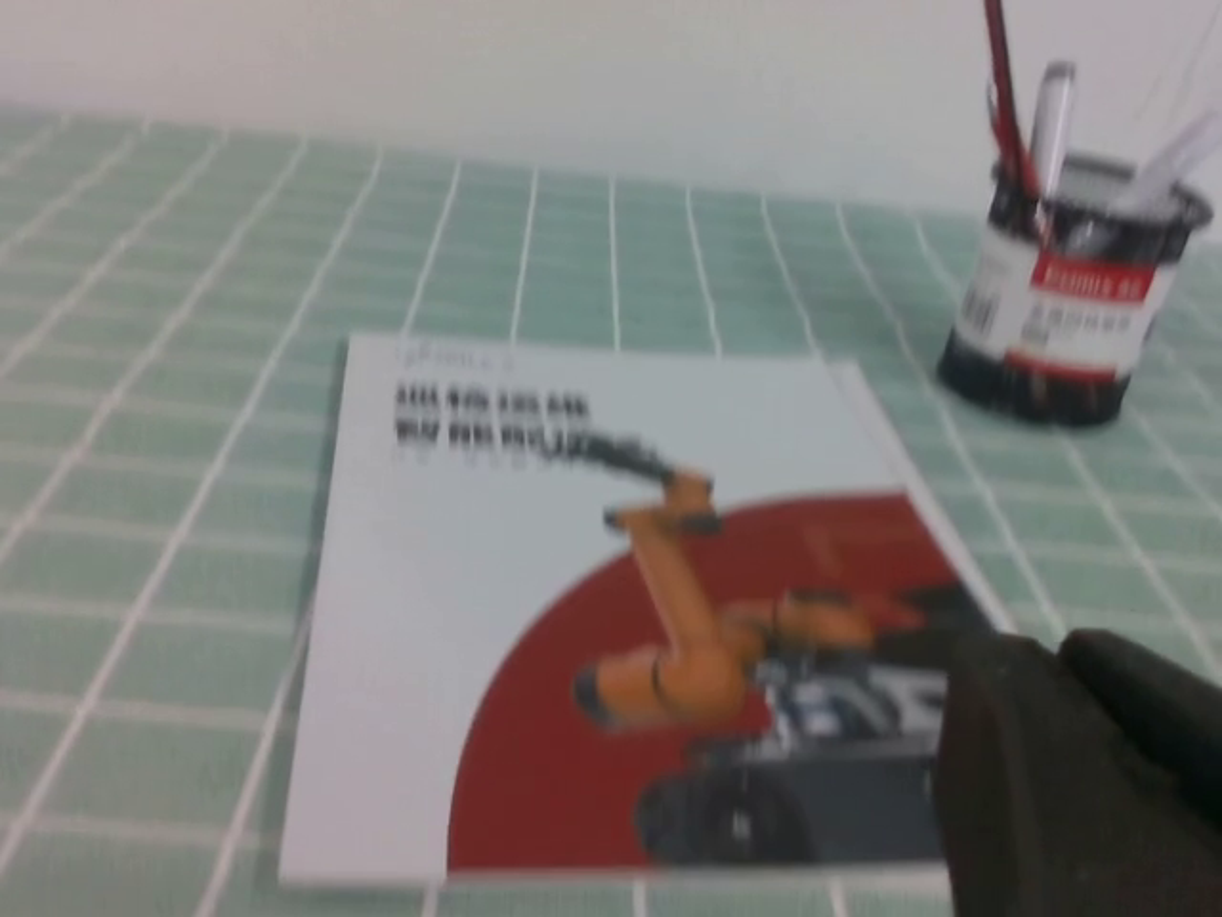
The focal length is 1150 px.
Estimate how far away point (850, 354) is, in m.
0.549
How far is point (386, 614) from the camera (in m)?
0.350
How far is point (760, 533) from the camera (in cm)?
40.8
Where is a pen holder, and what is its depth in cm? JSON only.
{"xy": [1072, 285], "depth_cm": 47.3}
